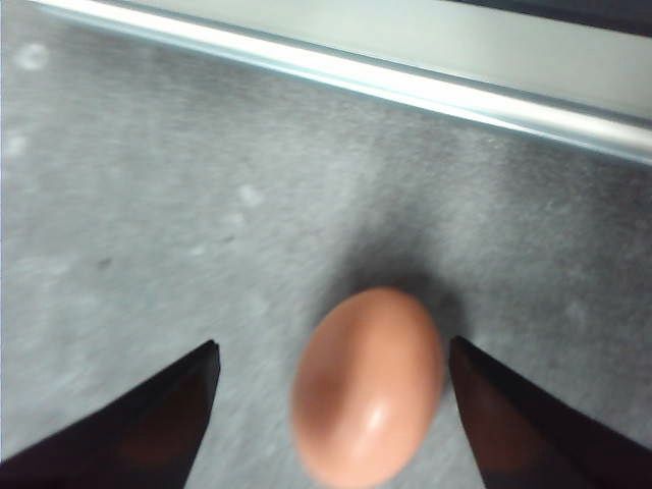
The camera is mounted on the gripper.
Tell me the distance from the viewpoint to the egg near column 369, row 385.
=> 12 cm
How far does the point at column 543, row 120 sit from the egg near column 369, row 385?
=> 9 cm
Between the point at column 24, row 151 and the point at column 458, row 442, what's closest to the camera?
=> the point at column 458, row 442
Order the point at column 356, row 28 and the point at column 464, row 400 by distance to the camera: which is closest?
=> the point at column 464, row 400
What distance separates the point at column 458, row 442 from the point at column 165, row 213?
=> 14 cm
